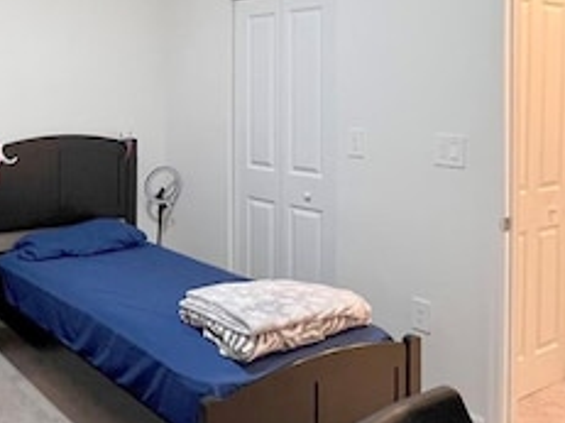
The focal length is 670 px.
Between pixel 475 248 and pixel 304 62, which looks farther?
pixel 304 62

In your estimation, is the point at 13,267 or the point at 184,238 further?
the point at 184,238

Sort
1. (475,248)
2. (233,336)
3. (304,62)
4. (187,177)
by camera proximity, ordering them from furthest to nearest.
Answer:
(187,177) > (304,62) > (475,248) > (233,336)

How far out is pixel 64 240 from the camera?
3605mm

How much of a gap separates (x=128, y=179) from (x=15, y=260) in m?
1.08

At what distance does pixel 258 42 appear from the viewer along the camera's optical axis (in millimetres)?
3975

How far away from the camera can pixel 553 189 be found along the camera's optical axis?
3806mm

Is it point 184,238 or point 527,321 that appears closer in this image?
point 527,321

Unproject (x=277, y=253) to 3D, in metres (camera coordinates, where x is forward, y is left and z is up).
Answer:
(4.05, 0.06, -0.23)

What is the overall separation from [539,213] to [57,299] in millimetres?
2375

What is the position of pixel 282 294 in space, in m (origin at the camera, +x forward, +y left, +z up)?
(2.72, 0.03, -0.31)

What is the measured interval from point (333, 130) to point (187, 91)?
123 centimetres

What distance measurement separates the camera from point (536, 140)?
3.65 meters

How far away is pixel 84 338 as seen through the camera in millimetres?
2761

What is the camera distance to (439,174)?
3258 millimetres

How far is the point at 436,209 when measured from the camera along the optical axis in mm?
3290

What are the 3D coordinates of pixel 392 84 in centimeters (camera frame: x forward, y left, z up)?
(335, -48, 61)

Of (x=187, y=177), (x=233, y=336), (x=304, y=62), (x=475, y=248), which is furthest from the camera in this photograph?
(x=187, y=177)

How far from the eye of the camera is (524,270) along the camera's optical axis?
3.67m

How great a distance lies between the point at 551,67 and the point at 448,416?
2.55m

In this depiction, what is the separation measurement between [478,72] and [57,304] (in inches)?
81.7

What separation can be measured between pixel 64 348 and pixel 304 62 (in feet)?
6.49

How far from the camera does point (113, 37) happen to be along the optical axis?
4.20m
